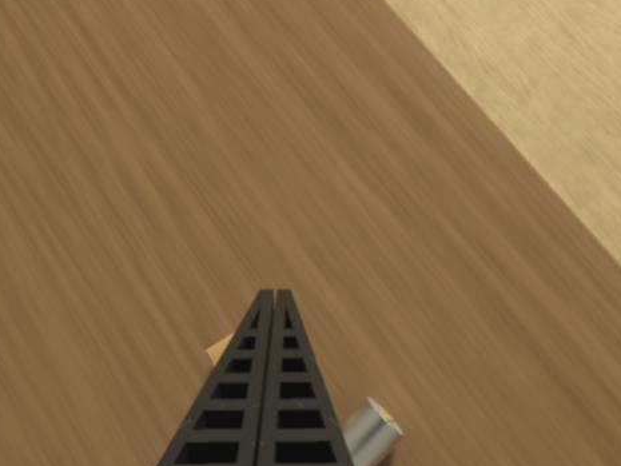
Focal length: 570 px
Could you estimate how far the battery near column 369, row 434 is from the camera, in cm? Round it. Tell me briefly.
From where the picture was taken, the battery near column 369, row 434 is about 26cm away.
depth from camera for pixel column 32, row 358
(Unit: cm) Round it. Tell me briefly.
The distance from the camera to pixel column 32, row 358 is 32cm.
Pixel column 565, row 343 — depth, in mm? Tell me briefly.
Looking through the camera, pixel column 565, row 343 is about 283mm away.
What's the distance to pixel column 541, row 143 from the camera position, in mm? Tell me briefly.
Looking through the camera, pixel column 541, row 143 is about 963mm away.
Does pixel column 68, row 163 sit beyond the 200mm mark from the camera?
yes
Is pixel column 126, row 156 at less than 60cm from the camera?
yes
